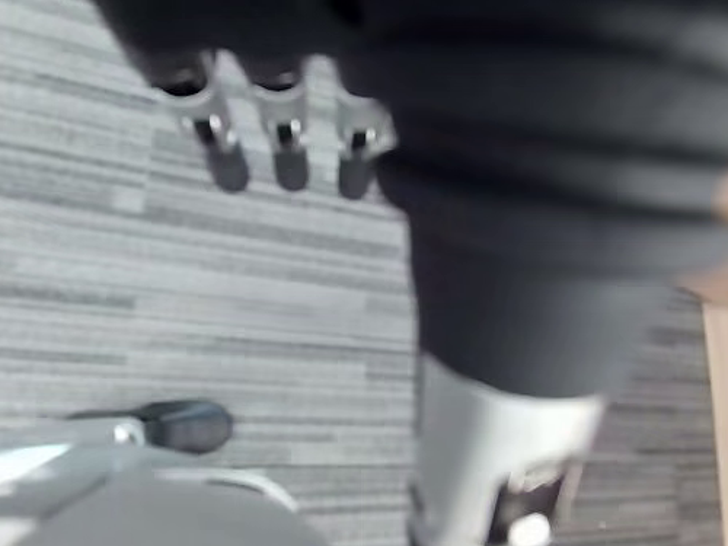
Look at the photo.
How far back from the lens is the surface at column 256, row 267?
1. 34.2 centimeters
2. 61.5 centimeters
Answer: 2. 61.5 centimeters
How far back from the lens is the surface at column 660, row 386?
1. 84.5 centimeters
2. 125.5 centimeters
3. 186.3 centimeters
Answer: 1. 84.5 centimeters
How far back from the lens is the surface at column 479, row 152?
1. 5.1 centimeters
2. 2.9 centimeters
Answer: 1. 5.1 centimeters
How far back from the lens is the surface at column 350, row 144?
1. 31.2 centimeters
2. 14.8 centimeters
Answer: 2. 14.8 centimeters
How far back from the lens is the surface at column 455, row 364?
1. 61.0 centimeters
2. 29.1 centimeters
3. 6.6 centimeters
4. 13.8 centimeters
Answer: 3. 6.6 centimeters
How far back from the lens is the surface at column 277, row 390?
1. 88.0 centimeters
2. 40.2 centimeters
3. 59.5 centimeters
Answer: 3. 59.5 centimeters
